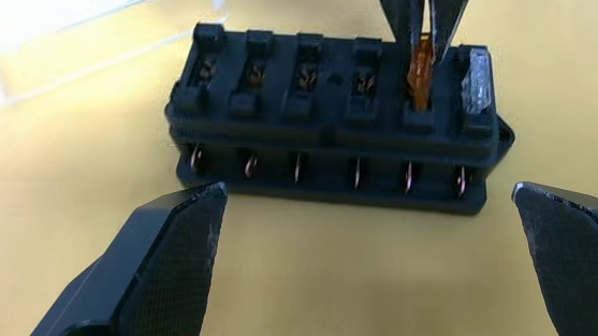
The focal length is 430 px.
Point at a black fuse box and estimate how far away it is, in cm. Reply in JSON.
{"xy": [305, 116], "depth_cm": 11.5}
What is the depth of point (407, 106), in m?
0.115
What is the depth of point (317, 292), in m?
0.116
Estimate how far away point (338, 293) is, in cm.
11.6
